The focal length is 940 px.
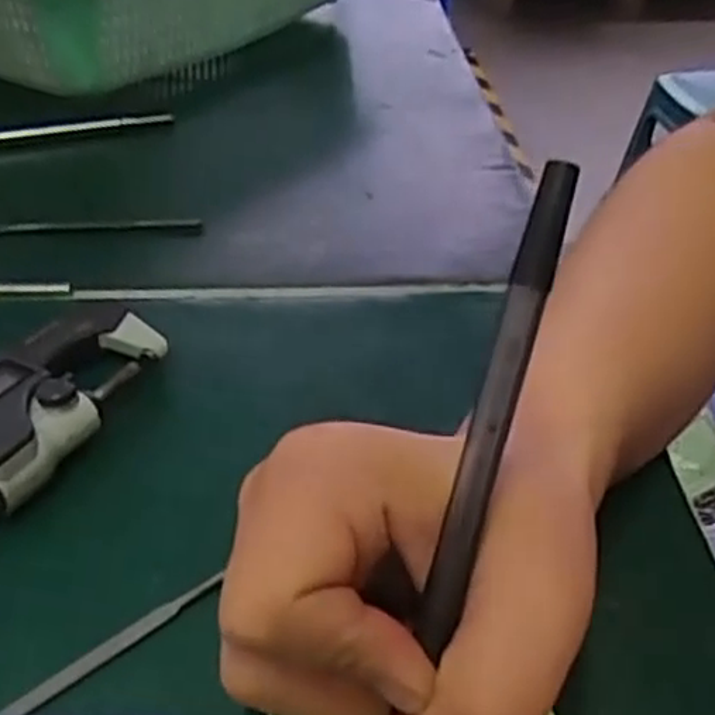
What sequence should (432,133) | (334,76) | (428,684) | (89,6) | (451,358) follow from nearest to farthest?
(428,684)
(451,358)
(89,6)
(432,133)
(334,76)

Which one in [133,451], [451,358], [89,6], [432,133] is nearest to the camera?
[133,451]

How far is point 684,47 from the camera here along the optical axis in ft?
8.873

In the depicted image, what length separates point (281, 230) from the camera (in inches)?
20.59

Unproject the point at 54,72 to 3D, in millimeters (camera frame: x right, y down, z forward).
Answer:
(-153, -143, 470)

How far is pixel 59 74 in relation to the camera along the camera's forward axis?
18.52 inches

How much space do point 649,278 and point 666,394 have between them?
3.9 cm

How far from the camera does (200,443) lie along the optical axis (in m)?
0.294

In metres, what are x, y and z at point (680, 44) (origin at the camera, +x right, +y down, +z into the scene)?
(0.851, -0.828, 2.688)

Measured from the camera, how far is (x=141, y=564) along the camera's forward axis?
0.846 feet

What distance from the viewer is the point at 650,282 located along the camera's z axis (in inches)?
11.96

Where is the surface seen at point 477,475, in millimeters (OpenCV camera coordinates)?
(24, 24, 191)

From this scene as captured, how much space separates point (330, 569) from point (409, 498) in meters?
0.025

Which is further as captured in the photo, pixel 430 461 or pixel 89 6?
pixel 89 6

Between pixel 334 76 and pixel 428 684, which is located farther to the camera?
pixel 334 76

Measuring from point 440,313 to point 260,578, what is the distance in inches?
7.70

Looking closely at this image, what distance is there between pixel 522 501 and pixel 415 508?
0.025 metres

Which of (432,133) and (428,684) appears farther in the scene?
(432,133)

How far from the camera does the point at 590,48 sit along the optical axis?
2600 mm

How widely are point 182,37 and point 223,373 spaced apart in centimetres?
25.8

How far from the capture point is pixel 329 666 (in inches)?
7.10

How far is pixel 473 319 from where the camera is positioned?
1.147 feet

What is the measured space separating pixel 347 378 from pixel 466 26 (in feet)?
7.582
